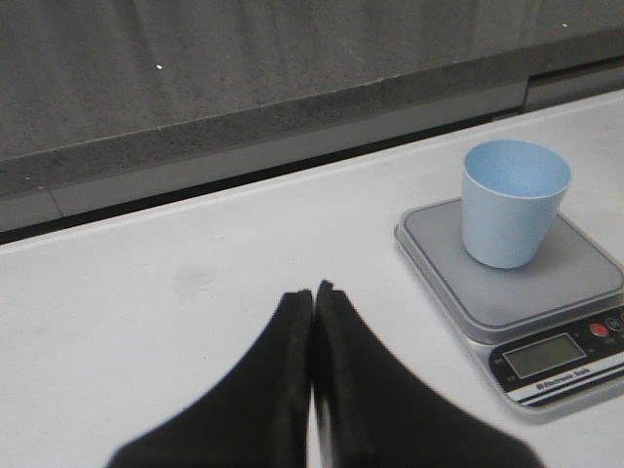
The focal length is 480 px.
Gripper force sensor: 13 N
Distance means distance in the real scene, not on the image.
(1) Q: distance between point [9, 242] and point [448, 123]? Tell me briefly.
Solution: I get 54.3cm.
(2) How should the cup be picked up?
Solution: Grip its sides gently and lift straight up.
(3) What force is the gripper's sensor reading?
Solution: The gripper's force sensor reads 13 N.
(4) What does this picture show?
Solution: A light blue cup sits on a gray digital scale on a white surface, with a dark gripper in the foreground.
(5) Of point [151, 334] and point [73, 147], which one is farther from the camera? Tell me briefly.
Solution: Point [73, 147].
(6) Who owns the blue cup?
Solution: The photo can't tell us who owns it.
(7) Which is more close to camera, the scale seen at [517, 293] or point [200, 73]? Tell me briefly.
Solution: The scale seen at [517, 293], I think.
